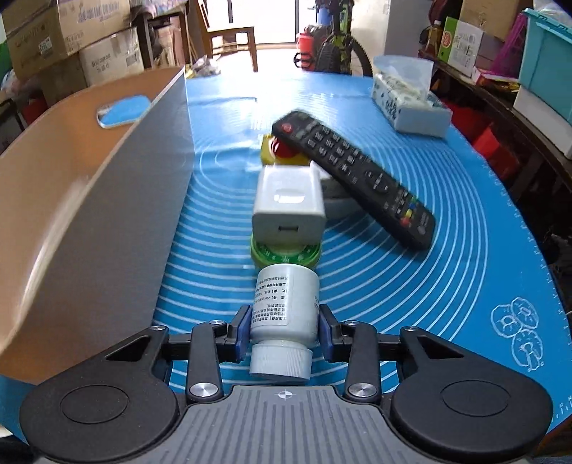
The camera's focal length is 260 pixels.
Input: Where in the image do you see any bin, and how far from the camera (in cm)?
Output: x=107, y=177, 10.5 centimeters
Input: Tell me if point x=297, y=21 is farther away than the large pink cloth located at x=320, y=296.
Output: Not found.
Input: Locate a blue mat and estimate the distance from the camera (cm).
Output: x=447, y=267, 20.3 centimeters
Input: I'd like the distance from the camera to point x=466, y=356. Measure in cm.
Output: ~6.1 centimeters.
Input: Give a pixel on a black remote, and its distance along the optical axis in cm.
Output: x=353, y=172, 20.8 centimeters
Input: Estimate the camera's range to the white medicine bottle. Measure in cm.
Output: ~11.5 centimeters.
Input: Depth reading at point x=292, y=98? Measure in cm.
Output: ~41.4 centimeters.
